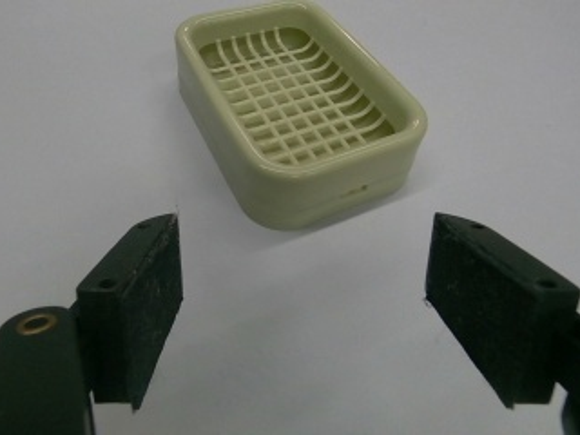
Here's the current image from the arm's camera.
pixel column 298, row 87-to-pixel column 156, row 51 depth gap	1.4 inches
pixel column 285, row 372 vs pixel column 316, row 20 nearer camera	pixel column 285, row 372
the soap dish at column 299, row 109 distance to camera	7.6 inches
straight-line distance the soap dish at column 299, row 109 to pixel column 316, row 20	2.4 inches
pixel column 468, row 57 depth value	10.3 inches
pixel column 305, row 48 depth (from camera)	8.7 inches
